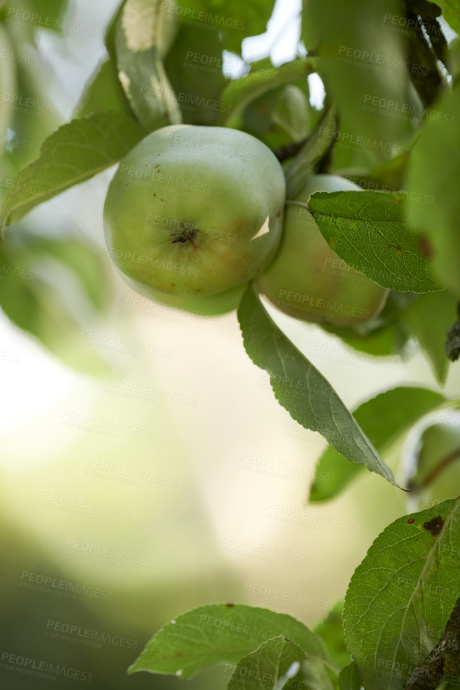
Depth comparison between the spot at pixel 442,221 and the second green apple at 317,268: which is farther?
The second green apple at 317,268
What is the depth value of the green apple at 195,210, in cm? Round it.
25cm
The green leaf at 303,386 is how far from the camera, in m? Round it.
0.27m
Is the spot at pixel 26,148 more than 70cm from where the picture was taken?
No
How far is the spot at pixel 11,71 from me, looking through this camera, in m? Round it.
0.35m
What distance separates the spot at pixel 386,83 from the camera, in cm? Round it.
29cm
